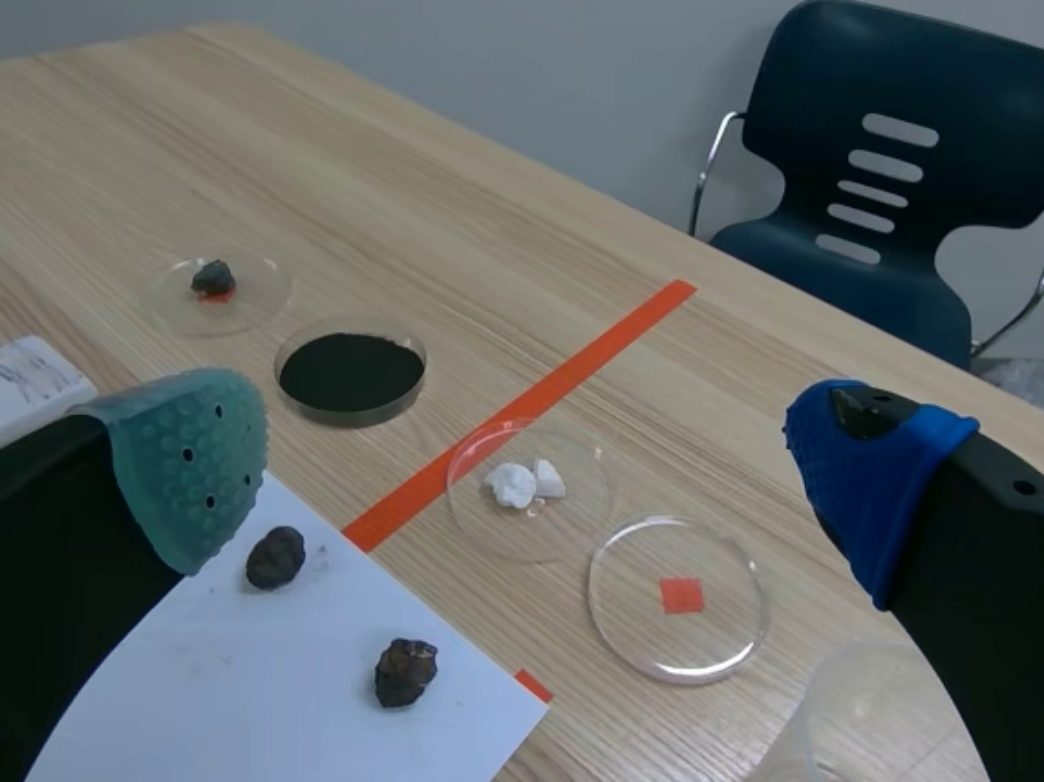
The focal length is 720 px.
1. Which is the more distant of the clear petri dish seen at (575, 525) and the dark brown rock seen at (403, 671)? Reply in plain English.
The clear petri dish is further.
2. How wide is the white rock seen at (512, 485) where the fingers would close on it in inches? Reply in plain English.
Around 1.0 inches, I'd say.
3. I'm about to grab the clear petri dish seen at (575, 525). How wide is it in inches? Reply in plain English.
Close to 3.5 inches.
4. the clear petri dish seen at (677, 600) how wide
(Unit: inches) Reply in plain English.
About 3.6 inches across.
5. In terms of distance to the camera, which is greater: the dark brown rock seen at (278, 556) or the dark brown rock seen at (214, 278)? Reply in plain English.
the dark brown rock seen at (214, 278)
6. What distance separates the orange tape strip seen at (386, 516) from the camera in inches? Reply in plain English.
Close to 14.5 inches.
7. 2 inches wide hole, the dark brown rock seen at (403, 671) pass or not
yes
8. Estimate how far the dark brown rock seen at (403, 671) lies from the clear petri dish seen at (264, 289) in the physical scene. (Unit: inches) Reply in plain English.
12.0 inches or so.
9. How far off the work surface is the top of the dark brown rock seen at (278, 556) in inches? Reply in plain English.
It reaches 0.8 inches.
